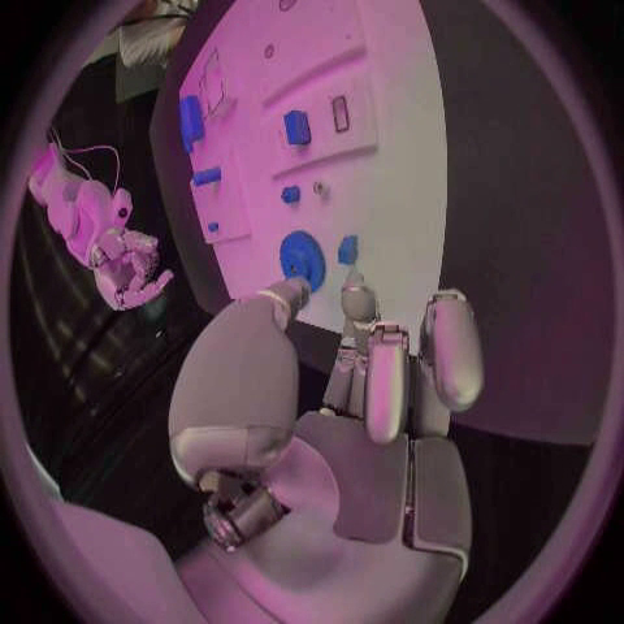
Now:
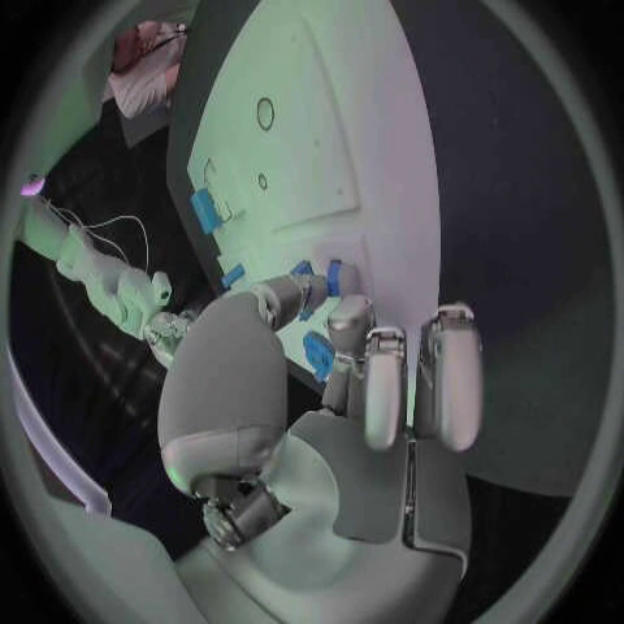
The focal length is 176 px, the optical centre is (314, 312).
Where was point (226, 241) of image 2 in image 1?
[205, 154]
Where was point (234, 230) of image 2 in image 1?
[218, 133]
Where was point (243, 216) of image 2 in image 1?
[234, 105]
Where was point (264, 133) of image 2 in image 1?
[282, 13]
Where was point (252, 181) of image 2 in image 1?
[257, 56]
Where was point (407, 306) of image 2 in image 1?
[417, 139]
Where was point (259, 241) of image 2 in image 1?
[246, 127]
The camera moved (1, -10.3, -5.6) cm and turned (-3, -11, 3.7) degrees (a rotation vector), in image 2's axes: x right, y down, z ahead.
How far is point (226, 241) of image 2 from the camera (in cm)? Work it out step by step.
Match in image 1: (205, 154)
Lens distortion: too large to triangulate
Depth ~ 28.6 cm
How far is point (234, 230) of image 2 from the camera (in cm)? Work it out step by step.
Match in image 1: (218, 133)
Lens distortion: too large to triangulate
Depth ~ 24.6 cm
